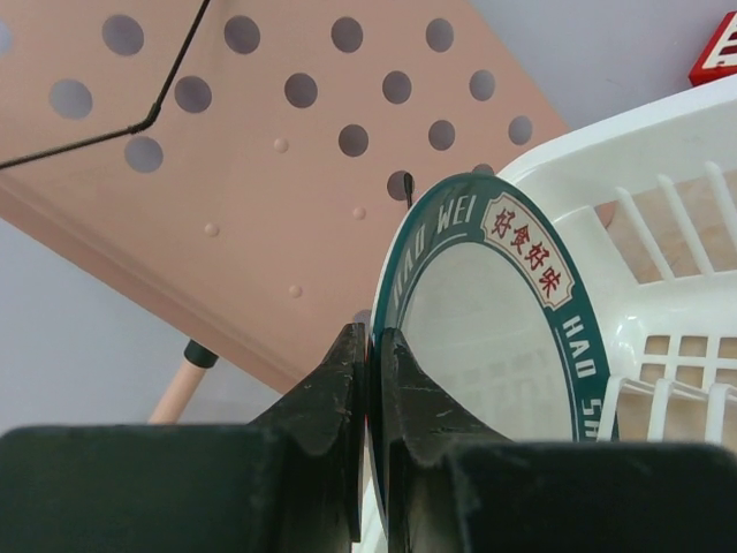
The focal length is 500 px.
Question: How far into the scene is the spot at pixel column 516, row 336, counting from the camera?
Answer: 0.216 m

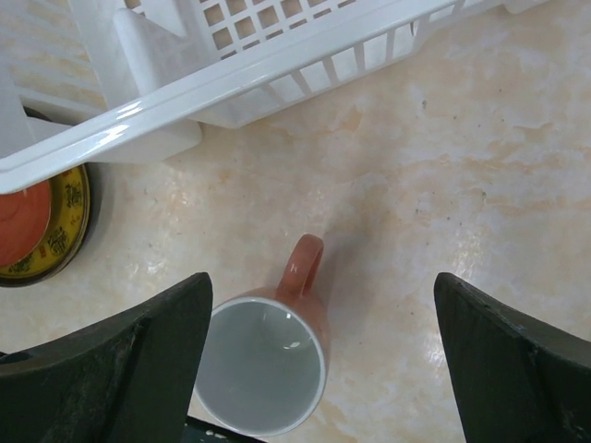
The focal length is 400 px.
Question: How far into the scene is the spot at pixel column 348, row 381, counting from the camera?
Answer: 0.322 m

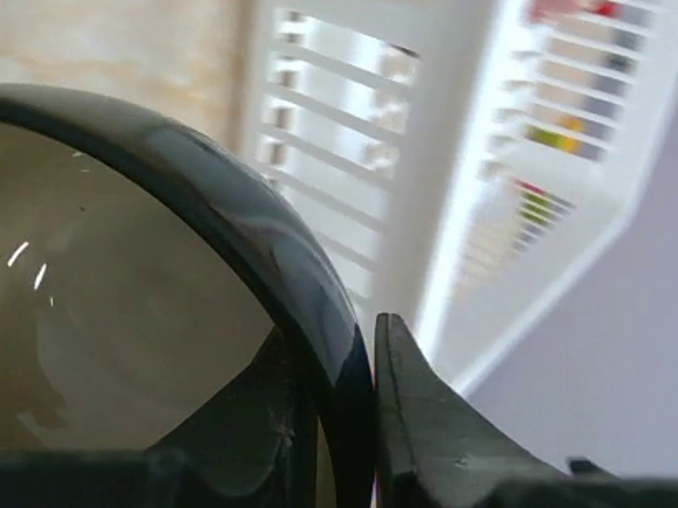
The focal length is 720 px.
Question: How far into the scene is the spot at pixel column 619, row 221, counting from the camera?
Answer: 0.625 m

